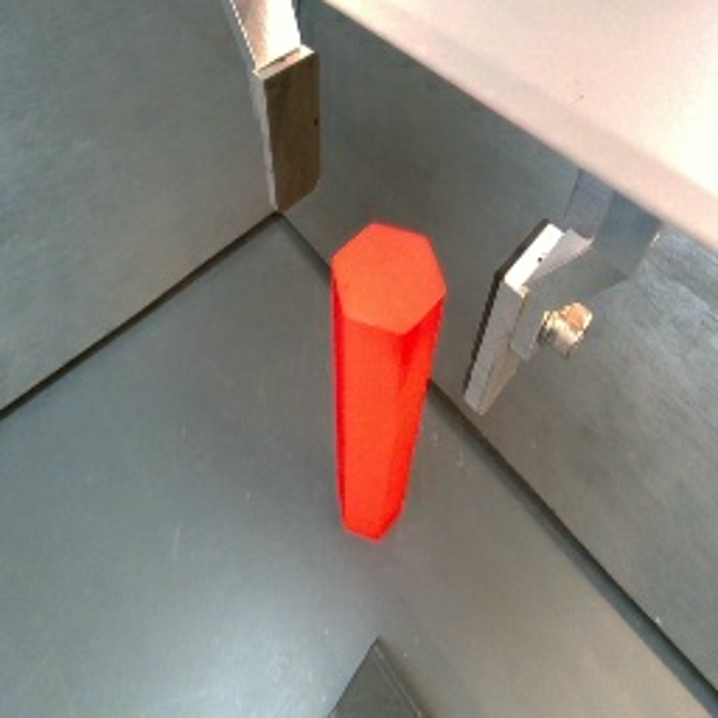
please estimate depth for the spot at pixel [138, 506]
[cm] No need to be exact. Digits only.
27

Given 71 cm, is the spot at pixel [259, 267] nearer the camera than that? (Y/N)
Y

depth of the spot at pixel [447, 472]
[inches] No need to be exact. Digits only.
11

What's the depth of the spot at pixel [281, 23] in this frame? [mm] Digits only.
125

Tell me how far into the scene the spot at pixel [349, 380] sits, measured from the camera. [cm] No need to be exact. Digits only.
17

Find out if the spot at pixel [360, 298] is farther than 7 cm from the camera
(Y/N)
Y

